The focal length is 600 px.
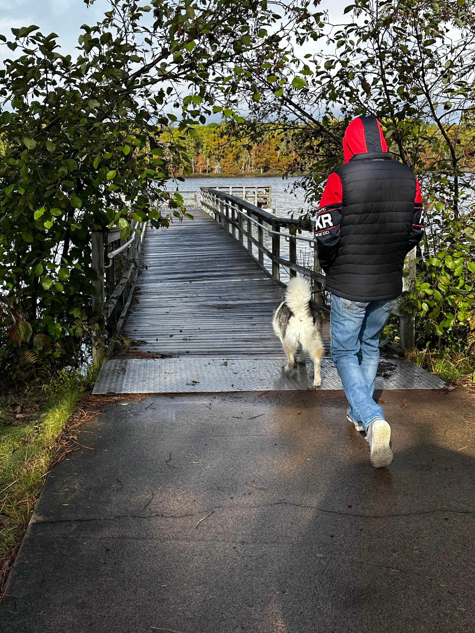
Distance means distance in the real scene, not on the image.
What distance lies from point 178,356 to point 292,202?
3227cm

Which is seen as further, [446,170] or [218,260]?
[218,260]

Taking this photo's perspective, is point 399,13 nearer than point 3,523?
No

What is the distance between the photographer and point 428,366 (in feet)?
17.3

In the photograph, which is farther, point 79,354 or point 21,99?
point 79,354

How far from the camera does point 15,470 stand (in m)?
3.46

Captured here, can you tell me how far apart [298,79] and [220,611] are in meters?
3.70

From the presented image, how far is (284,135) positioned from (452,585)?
4.43m

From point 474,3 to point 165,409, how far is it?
8482 millimetres

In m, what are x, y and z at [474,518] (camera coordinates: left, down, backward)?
(-1.11, 0.95, -3.01)

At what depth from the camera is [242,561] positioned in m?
2.64

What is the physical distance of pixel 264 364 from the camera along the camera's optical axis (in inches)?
217

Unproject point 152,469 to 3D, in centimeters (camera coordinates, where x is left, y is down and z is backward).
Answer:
(49, 86, -347)

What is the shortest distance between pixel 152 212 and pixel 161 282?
6.16m

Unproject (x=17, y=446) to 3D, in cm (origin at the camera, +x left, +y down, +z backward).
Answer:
(140, 82, -379)

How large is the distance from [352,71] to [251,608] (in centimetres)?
427

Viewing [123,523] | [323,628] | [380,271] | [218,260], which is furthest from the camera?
[218,260]

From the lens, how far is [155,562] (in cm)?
262

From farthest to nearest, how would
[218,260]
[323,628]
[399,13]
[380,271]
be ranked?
1. [218,260]
2. [399,13]
3. [380,271]
4. [323,628]

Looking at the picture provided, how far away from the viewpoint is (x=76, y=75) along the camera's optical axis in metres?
3.92

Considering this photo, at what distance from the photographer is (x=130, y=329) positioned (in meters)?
7.06

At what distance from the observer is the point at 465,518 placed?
3011mm

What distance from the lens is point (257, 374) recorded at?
5.16m
